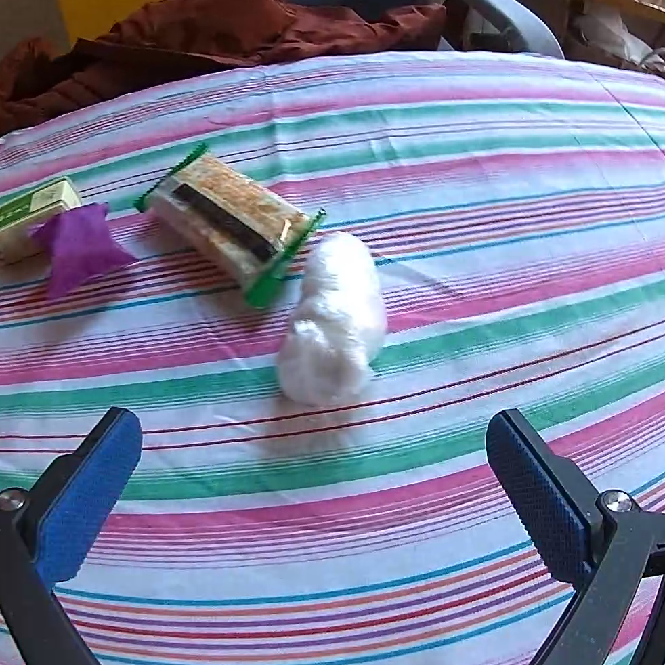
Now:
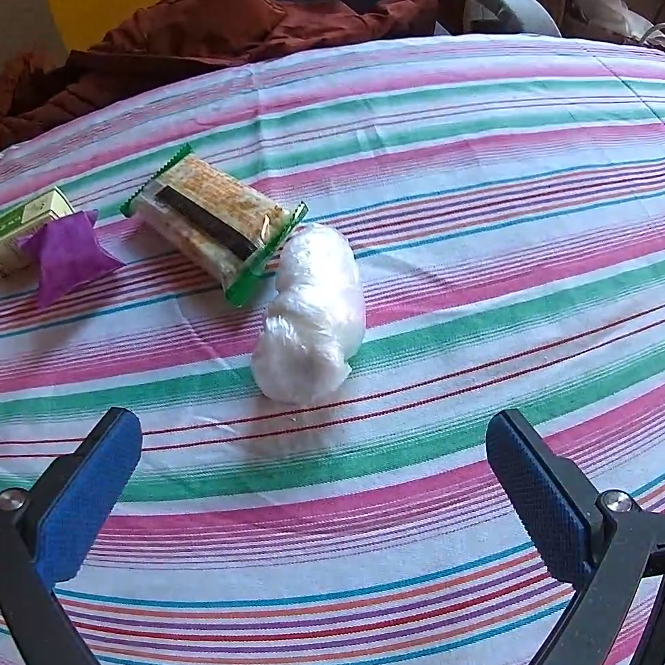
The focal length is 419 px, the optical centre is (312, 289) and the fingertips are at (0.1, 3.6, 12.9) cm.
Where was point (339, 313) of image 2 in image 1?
[365, 319]
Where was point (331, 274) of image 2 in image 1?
[356, 281]
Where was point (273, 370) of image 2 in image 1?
[301, 372]
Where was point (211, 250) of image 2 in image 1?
[232, 250]
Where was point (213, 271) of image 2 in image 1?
[232, 271]
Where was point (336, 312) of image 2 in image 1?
[362, 318]
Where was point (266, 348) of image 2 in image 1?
[296, 350]
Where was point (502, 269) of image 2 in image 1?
[509, 283]
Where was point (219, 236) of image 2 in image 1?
[240, 237]
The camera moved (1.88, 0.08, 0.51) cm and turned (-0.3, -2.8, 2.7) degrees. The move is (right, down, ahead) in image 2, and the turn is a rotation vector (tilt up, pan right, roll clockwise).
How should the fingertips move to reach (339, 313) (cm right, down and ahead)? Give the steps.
Same point in image 1: (365, 319)
Lens distortion: small
Corrected for the turn = (365, 319) rotated by (0.3, 2.8, -2.7) degrees = (387, 314)
Disparity in x = 387 − 339 = 48 px
Pixels from centre = 387 − 312 = 75 px
Depth = (focal length × move right − pixels from centre × move ahead) / disparity = (419 × 1.88 − 75 × 0.51) / 48 = (787.72 − 38.25) / 48 = 749.47 / 48 = 15.6 cm
Right of the camera = (x − centre x) × depth / focal length = (339 − 312) × 15.6 / 419 = 1.0 cm
Down from the camera = (y − centre y) × depth / focal length = (313 − 289) × 15.6 / 419 = 0.9 cm
Offset = (right, down, depth) − fingertips = (1.0, 0.9, 15.6) − (0.1, 3.6, 12.9) = (0.9, -2.7, 2.7) cm
Between the fingers? no
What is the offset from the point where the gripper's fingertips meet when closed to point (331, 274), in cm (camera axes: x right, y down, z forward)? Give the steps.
Same point in image 1: (356, 281)
Lens distortion: small
Corrected for the turn = (356, 281) rotated by (0.3, 2.8, -2.7) degrees = (376, 276)
Disparity in x = 376 − 331 = 45 px
Pixels from centre = 376 − 312 = 64 px
Depth = (focal length × move right − pixels from centre × move ahead) / disparity = (419 × 1.88 − 64 × 0.51) / 45 = (787.72 − 32.64) / 45 = 755.08 / 45 = 16.8 cm
Right of the camera = (x − centre x) × depth / focal length = (331 − 312) × 16.8 / 419 = 0.8 cm
Down from the camera = (y − centre y) × depth / focal length = (274 − 289) × 16.8 / 419 = -0.6 cm
Offset = (right, down, depth) − fingertips = (0.8, -0.6, 16.8) − (0.1, 3.6, 12.9) = (0.7, -4.2, 3.9) cm
Between the fingers? no
